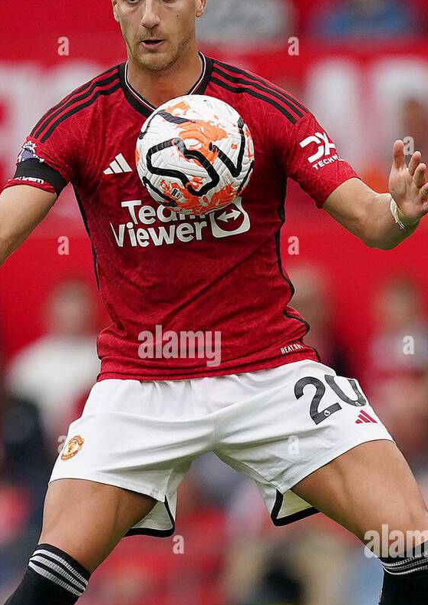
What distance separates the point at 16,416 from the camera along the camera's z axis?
45.5 feet

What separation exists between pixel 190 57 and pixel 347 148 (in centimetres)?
883

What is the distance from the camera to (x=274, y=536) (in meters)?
13.2

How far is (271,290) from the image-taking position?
6942mm

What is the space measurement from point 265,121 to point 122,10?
2.10 feet

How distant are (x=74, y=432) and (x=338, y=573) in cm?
649

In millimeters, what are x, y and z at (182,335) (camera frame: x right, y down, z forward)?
(-112, 116, 6797)

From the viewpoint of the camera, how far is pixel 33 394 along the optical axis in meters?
14.1

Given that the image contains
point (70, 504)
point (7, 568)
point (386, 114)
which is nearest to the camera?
point (70, 504)

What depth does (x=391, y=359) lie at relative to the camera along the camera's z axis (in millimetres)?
14083

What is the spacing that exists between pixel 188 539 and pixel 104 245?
21.9 ft

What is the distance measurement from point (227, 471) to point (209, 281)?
283 inches

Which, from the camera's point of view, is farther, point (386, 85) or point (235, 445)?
point (386, 85)

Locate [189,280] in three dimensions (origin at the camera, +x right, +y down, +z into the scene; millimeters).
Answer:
(-88, -79, 6821)

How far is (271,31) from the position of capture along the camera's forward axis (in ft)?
54.8

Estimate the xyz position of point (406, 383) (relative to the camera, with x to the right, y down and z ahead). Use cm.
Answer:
(138, 58, 1380)

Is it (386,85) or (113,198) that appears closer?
(113,198)

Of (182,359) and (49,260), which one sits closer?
(182,359)

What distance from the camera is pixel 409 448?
13.6 m

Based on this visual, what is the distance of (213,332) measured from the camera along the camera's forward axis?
22.4ft

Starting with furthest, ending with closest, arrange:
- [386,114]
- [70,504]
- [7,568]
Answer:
1. [386,114]
2. [7,568]
3. [70,504]

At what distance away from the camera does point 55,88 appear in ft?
52.4

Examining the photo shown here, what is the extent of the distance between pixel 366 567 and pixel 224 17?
18.6 ft
